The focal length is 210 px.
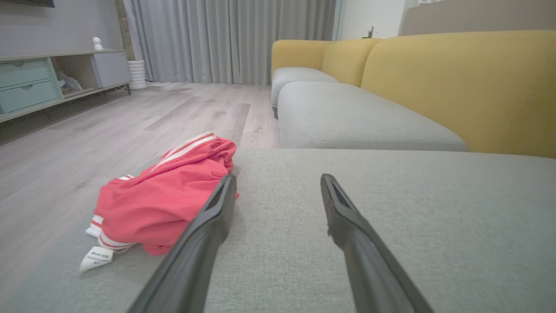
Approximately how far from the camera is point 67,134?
145.3 cm

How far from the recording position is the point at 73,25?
204.0cm

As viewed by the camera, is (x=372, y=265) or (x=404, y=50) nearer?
(x=372, y=265)

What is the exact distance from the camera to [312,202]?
0.294 meters

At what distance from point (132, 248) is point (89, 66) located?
8.655 ft

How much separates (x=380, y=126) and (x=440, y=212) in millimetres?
474

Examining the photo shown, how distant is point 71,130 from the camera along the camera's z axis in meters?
1.524

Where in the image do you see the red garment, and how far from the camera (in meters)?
(165, 200), 0.209 meters

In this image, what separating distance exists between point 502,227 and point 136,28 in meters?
4.335

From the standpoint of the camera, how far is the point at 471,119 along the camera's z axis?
71.2 cm

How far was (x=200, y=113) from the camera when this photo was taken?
201.2 cm

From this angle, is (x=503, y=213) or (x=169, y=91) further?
(x=169, y=91)

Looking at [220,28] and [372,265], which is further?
[220,28]

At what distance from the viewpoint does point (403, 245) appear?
0.233 meters

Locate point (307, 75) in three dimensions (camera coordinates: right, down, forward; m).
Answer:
(0.273, -0.842, 1.973)

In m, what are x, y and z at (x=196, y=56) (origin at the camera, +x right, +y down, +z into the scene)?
(-1.321, -1.771, 3.393)

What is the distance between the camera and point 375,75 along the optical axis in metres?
1.392

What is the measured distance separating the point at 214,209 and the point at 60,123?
2388 mm
